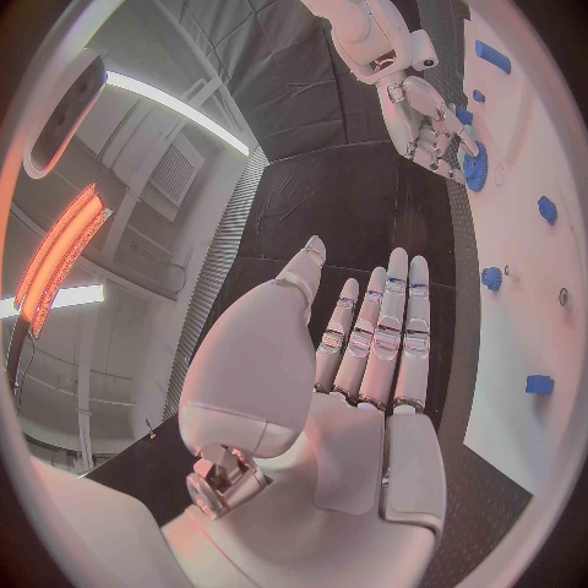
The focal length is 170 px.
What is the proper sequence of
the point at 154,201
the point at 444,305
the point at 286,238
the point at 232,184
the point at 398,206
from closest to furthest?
the point at 444,305 → the point at 398,206 → the point at 286,238 → the point at 154,201 → the point at 232,184

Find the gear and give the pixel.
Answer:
[475, 165]

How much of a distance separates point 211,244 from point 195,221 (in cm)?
41.1

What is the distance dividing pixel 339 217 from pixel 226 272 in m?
0.963

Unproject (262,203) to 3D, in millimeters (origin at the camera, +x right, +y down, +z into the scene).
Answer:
(-259, -563, 1185)

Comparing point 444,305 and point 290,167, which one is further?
point 290,167

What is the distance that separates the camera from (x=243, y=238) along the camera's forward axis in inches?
47.21

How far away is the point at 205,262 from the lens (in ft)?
5.116

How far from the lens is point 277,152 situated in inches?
47.14

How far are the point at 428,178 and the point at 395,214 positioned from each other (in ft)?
0.949

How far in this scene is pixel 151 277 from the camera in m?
1.371

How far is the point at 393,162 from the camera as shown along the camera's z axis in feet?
2.433

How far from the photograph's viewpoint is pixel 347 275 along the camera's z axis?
0.725 metres

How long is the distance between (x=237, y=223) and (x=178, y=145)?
1.256 meters

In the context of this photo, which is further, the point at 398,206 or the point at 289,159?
the point at 289,159

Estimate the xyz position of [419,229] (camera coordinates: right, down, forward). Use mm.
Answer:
(553, -237, 601)

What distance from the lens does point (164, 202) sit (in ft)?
4.777

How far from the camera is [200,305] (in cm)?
139.3
